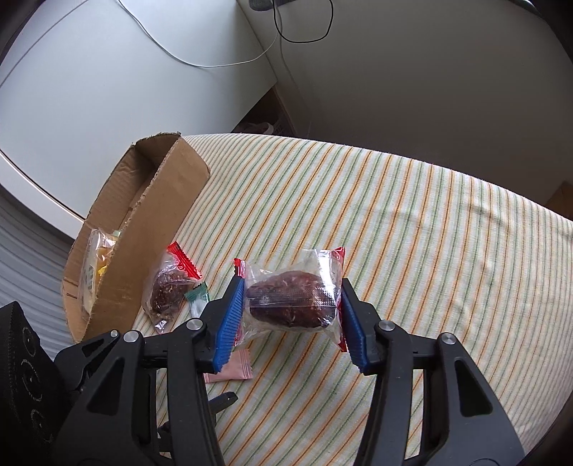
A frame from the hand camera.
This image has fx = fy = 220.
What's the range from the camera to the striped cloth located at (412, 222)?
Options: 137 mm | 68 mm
137 mm
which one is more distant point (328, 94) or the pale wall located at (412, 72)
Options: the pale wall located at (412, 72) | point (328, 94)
point (328, 94)
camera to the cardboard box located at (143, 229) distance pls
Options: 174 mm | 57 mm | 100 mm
174 mm
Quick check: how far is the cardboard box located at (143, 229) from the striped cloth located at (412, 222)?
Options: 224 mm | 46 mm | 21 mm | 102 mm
224 mm
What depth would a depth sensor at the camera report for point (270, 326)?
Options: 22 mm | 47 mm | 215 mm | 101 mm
101 mm
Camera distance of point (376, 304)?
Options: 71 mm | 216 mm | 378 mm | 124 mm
124 mm
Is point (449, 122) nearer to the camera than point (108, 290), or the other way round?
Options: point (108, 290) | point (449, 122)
point (108, 290)
